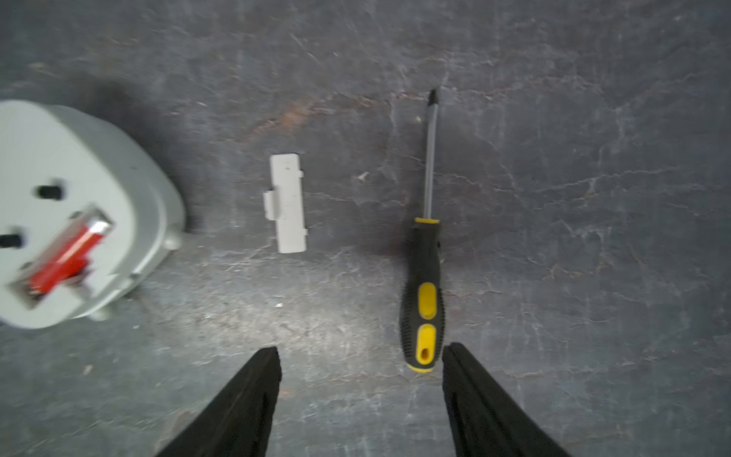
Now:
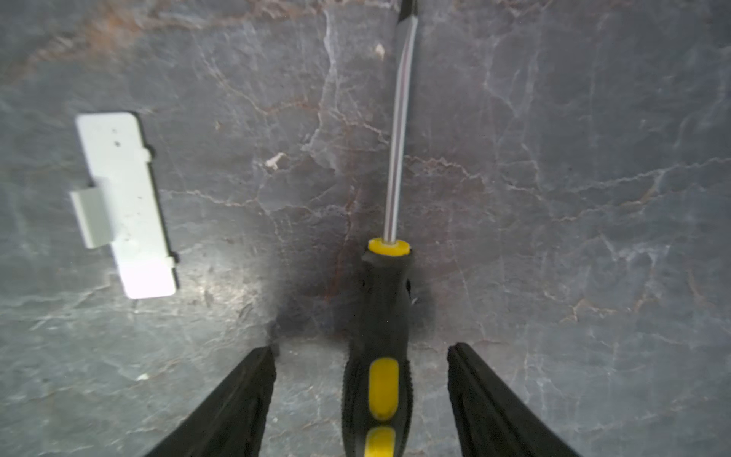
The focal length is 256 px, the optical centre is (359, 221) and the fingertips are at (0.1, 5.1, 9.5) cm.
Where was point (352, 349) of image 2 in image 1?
[406, 285]
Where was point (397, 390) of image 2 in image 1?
[435, 303]
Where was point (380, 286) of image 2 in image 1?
[422, 241]
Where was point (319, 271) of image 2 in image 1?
[385, 239]
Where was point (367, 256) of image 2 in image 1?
[415, 225]
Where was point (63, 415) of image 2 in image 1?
[230, 329]
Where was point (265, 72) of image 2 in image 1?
[361, 132]
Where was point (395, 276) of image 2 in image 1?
[432, 234]
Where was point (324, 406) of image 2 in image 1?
[386, 333]
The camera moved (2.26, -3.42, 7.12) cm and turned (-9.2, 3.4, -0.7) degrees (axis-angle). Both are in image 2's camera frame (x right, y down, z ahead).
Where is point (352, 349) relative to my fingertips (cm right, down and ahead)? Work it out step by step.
In image 1: (406, 285)
Lens distortion: small
With the camera's turn undone = (406, 285) rotated by (9.2, -3.4, 0.7) degrees = (389, 243)
Disparity in y = 243 - 349 = -106 px
Pixels from centre = 243 - 221 = 22 px
Depth = (focal length * move down - pixels from centre * move ahead) / disparity = (256 * (-3.42) - 22 * 7.12) / (-106) = (-875.52 - 156.64) / (-106) = -1032.16 / (-106) = 9.7 cm
Right of the camera: about -0.3 cm
Down from the camera: about 4.5 cm
Offset = (right, down, depth) - fingertips = (-0.3, 4.5, 9.7) - (0.1, 5.1, 9.5) = (-0.4, -0.6, 0.2) cm
Would the fingertips close on that exact spot? yes
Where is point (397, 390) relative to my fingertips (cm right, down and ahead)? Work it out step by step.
In image 1: (435, 303)
Lens distortion: small
With the camera's turn undone = (435, 303) rotated by (9.2, -3.4, 0.7) degrees = (416, 259)
Disparity in y = 259 - 390 = -131 px
Pixels from centre = 259 - 221 = 38 px
Depth = (focal length * move down - pixels from centre * move ahead) / disparity = (256 * (-3.42) - 38 * 7.12) / (-131) = (-875.52 - 270.56) / (-131) = -1146.08 / (-131) = 8.7 cm
Right of the camera: about 1.3 cm
Down from the camera: about 5.4 cm
Offset = (right, down, depth) - fingertips = (1.3, 5.4, 8.7) - (0.1, 5.1, 9.5) = (1.2, 0.3, -0.8) cm
Would the fingertips close on that exact spot? yes
